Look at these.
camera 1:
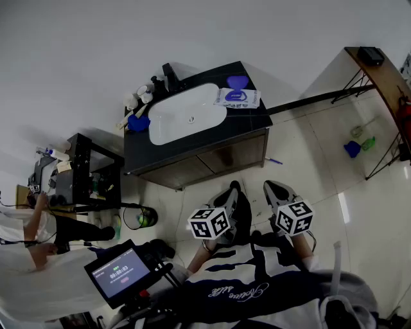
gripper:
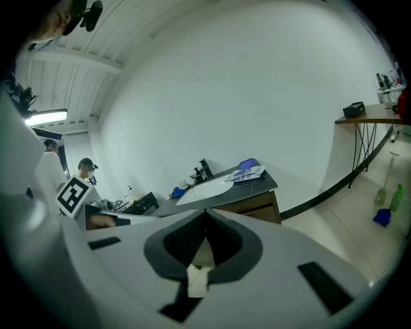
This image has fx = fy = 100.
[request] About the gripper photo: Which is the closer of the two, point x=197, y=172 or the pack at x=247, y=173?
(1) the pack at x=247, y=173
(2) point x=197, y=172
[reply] (1) the pack at x=247, y=173
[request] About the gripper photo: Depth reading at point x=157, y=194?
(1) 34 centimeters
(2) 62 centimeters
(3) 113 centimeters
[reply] (3) 113 centimeters
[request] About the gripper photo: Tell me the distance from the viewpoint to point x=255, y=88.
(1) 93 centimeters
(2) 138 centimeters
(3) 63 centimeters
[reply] (3) 63 centimeters
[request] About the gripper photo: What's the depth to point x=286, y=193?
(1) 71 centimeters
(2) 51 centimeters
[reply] (1) 71 centimeters
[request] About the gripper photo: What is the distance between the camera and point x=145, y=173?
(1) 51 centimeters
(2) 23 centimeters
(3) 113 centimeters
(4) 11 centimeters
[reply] (3) 113 centimeters
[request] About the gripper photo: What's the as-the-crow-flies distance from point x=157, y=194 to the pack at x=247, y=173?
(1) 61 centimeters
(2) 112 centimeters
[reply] (2) 112 centimeters
